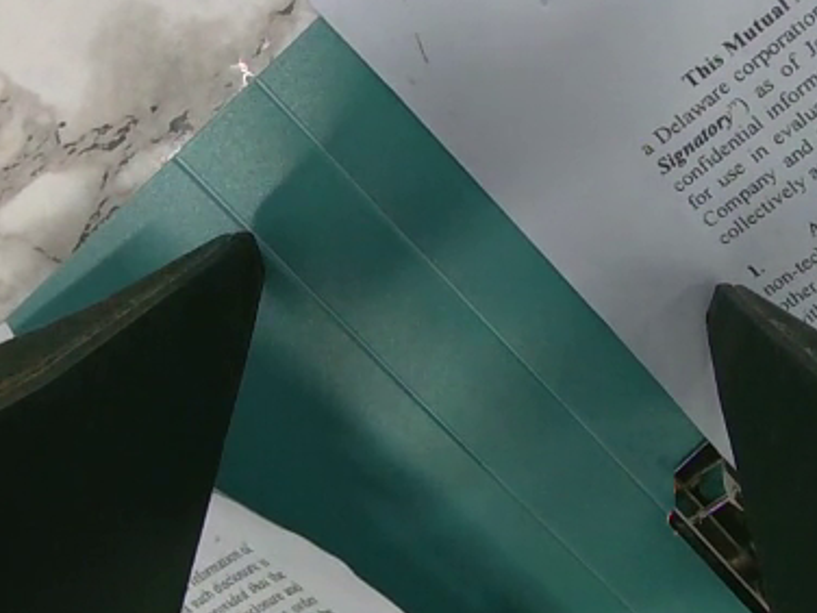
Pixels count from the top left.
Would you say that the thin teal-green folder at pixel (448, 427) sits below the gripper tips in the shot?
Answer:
yes
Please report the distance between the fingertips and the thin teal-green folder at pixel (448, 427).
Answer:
~3.0 centimetres
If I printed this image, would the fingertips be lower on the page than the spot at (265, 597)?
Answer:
no
